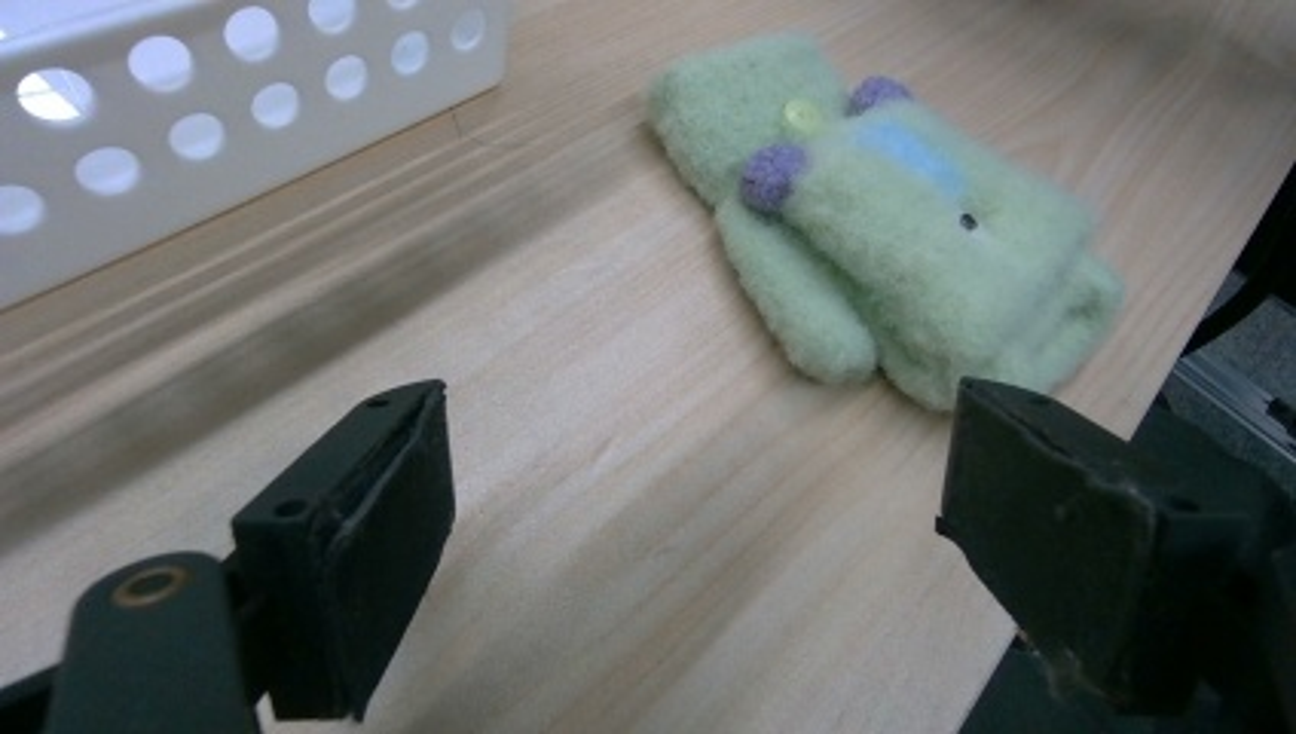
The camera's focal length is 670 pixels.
**Which side edge, right or left, could the plush toy reach with the shorter sideways trip?**
right

**To set a sponge in the opposite half of the image from the plush toy, should the robot put it in the right or left half?**
left

**If the goal is to get the white perforated basket near x=181, y=99 nearer the photo's vertical midline, should I tap its right or left side?**
left

